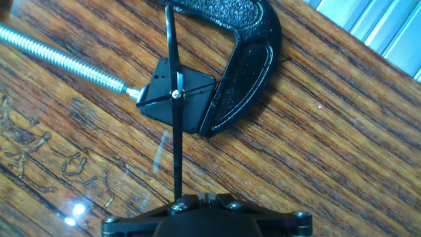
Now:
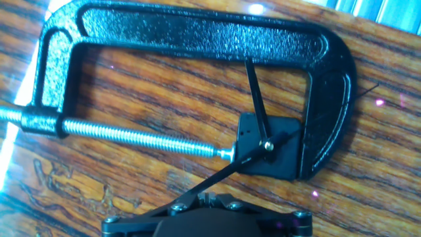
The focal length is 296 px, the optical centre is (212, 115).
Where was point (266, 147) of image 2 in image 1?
[174, 94]
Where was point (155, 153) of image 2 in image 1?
[65, 76]
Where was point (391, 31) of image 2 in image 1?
[325, 21]
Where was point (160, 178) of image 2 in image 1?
[64, 103]
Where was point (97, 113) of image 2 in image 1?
[13, 18]
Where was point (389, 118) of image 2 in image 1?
[300, 102]
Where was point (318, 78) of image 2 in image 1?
[243, 45]
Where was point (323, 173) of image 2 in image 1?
[226, 137]
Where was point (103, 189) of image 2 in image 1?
[2, 98]
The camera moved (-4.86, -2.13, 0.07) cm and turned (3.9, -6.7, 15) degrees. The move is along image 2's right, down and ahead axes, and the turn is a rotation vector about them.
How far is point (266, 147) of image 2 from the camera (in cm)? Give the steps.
Same point in image 1: (174, 94)
Lens distortion: small
Without the rotation = (174, 94) rotated by (-3.9, 6.7, -15) degrees = (207, 120)
Shift in x = 207 - 266 = -59 px
Pixels from centre = 207 - 212 = -5 px
Depth = (focal length × move right - pixels from centre × move ahead) / shift = (296 × (-4.86) - (-5) × 0.07) / (-59) = (-1438.56 - (-0.35)) / (-59) = -1438.21 / (-59) = 24.4 cm
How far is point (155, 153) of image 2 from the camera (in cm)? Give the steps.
Same point in image 1: (65, 76)
Lens distortion: small
Without the rotation = (65, 76) rotated by (-3.9, 6.7, -15) degrees = (104, 130)
Shift in x = 104 - 155 = -51 px
Pixels from centre = 104 - 212 = -108 px
Depth = (focal length × move right - pixels from centre × move ahead) / shift = (296 × (-4.86) - (-108) × 0.07) / (-51) = (-1438.56 - (-7.56)) / (-51) = -1431 / (-51) = 28.1 cm
